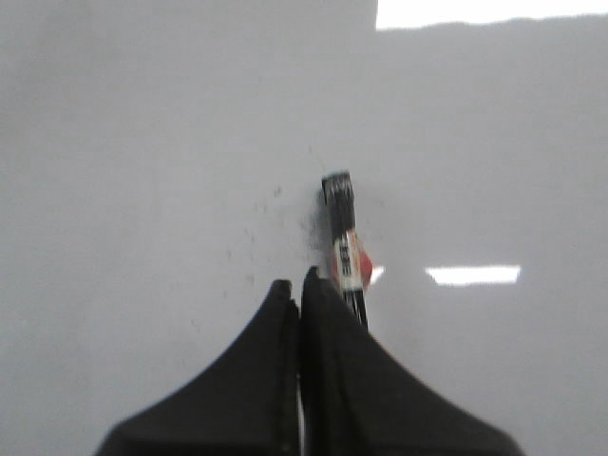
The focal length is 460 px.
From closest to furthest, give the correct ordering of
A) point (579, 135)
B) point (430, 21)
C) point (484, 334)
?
point (484, 334), point (579, 135), point (430, 21)

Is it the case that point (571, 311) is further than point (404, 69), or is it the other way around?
point (404, 69)

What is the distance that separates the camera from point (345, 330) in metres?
0.094

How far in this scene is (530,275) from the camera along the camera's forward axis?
13.28 inches

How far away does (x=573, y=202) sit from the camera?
0.346 meters

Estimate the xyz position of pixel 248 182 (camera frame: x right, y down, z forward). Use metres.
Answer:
(-0.044, -0.019, 0.365)

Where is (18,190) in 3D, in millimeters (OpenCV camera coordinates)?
(-230, -13, 377)

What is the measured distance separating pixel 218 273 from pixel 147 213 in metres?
0.075

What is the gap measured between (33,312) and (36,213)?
0.252 feet

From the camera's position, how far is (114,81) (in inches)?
15.34

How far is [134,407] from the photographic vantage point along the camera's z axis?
334mm

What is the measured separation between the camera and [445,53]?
374 mm

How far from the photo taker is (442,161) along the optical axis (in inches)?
14.10

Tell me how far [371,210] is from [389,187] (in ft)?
0.073

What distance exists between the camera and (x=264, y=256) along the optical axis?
35.1cm

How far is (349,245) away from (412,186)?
0.244 feet

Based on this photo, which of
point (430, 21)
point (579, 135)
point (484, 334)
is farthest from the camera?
point (430, 21)

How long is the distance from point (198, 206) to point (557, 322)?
10.81 inches

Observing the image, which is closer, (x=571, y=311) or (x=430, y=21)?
(x=571, y=311)

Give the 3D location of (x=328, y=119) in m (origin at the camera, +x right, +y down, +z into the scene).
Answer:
(0.019, -0.070, 0.371)

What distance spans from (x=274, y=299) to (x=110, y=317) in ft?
0.912

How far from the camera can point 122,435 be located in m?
0.053

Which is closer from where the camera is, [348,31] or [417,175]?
[417,175]
